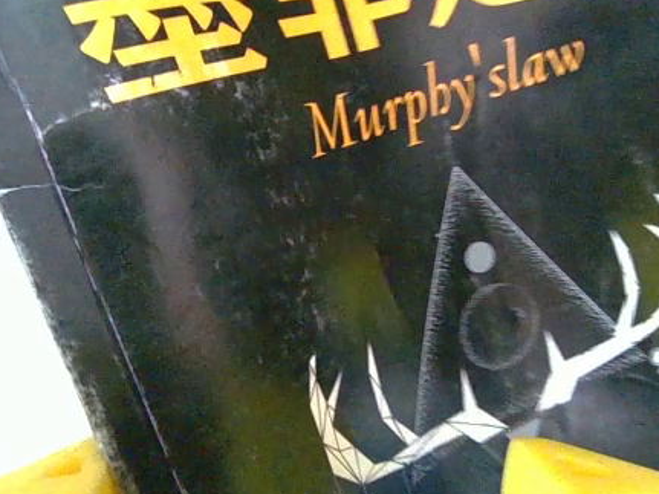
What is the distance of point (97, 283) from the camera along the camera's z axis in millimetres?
72

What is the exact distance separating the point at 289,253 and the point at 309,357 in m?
0.017

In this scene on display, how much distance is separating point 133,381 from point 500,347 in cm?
6.7

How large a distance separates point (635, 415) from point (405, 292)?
0.198ft

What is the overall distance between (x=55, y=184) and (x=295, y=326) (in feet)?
0.131

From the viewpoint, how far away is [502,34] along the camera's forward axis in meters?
0.102

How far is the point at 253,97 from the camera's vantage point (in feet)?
0.279

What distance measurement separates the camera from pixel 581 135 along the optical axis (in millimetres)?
111

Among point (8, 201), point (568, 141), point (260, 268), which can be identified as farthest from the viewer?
point (568, 141)

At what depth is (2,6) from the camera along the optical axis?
2.57 inches

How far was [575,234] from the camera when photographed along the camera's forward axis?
0.114 metres

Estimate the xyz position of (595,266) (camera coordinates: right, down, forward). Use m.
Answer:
(0.052, 0.004, 0.117)

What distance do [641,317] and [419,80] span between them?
0.068 meters

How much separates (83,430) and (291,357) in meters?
0.054

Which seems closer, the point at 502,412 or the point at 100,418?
the point at 100,418

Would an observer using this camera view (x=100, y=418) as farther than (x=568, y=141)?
No

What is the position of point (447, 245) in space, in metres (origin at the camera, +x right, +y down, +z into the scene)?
(0.021, 0.000, 0.105)

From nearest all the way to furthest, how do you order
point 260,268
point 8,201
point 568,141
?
point 8,201 → point 260,268 → point 568,141

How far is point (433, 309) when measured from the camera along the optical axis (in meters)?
0.106

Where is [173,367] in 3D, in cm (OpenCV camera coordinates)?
(-2.0, 1.6, 7.8)

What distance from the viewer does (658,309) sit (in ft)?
0.404

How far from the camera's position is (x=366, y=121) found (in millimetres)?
95
